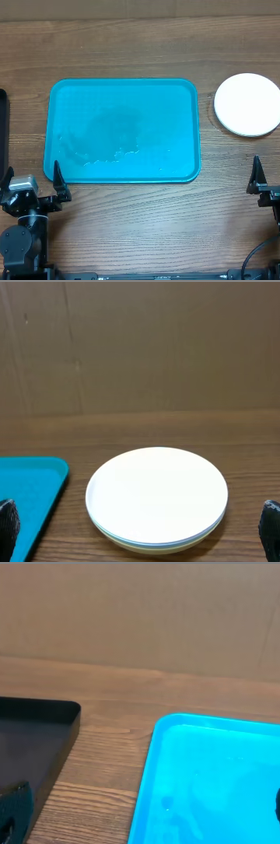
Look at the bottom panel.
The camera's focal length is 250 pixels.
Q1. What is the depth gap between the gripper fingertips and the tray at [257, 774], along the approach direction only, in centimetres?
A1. 19.0 centimetres or so.

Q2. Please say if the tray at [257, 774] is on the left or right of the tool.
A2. For the tray at [257, 774], it's right.

